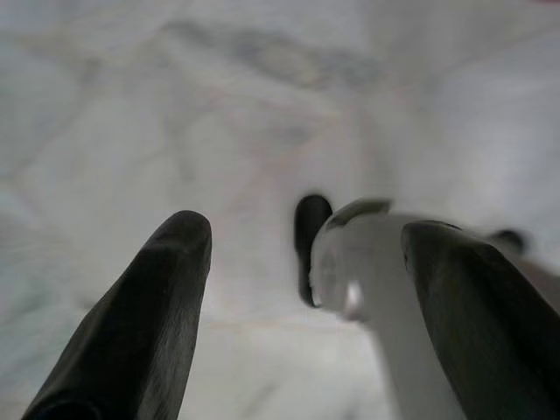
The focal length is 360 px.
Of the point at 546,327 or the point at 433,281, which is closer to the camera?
the point at 546,327

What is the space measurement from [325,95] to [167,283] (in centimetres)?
58.4

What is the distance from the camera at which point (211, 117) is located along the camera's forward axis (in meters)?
0.613

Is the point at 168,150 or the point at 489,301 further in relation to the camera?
the point at 168,150

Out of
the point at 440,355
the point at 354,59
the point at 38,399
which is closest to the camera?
the point at 38,399

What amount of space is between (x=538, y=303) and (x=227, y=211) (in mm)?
575

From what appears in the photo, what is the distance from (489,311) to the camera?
0.065 meters

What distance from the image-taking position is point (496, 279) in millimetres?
68

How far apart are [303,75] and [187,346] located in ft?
1.919

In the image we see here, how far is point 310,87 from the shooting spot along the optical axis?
60.3 centimetres

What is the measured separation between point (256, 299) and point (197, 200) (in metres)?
0.202

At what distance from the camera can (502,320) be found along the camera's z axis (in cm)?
6.3

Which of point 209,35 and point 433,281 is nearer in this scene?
point 433,281

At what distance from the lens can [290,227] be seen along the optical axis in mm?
618

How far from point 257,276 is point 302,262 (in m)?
0.081

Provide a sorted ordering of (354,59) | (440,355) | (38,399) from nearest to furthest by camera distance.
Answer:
(38,399)
(440,355)
(354,59)

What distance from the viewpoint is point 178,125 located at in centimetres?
62.0

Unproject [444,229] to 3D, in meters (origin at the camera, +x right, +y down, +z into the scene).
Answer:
(0.042, 0.005, 0.091)

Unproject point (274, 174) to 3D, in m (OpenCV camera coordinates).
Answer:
(-0.013, -0.063, 0.614)

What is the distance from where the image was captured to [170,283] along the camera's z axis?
0.218 ft

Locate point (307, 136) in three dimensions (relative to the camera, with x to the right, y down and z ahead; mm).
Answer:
(44, -128, 608)

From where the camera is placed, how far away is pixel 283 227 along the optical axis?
24.33 inches

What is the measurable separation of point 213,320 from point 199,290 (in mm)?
580
